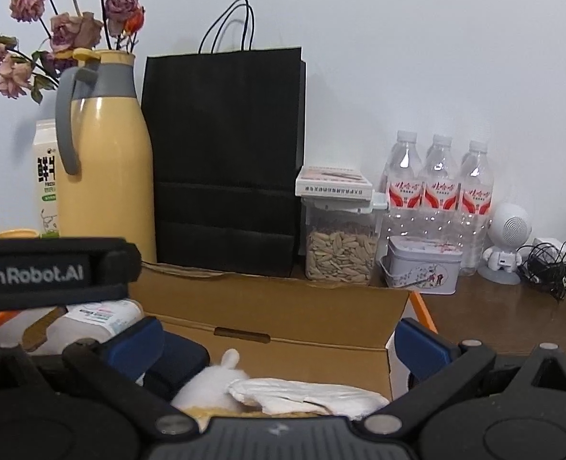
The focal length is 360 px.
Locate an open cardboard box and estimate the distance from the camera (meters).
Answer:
(280, 312), 0.339 meters

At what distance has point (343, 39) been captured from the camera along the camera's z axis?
529mm

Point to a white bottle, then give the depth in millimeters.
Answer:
[103, 317], 281 millimeters

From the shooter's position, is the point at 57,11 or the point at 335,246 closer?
the point at 335,246

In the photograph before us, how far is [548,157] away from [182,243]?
26.35 inches

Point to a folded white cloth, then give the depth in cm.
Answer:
(308,396), 17.2 cm

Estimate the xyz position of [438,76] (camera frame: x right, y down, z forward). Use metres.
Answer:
(0.263, -0.260, 0.521)

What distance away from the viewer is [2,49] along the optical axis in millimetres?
435

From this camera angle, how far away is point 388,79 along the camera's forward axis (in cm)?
53.6

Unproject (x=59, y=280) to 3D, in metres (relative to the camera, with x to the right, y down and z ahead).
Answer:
(-0.062, 0.014, 0.084)

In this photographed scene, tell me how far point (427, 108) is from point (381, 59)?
11.2 centimetres

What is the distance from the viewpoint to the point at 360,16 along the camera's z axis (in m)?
0.51

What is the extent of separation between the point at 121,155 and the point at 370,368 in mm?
361

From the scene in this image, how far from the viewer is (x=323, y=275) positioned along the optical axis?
50.0cm

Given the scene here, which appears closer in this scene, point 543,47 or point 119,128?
point 119,128

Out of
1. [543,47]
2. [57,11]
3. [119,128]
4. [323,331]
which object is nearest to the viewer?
[323,331]

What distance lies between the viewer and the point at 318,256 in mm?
494

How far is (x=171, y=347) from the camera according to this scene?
27.8cm

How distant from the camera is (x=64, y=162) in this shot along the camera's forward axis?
13.66 inches

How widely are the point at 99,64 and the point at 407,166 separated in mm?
466
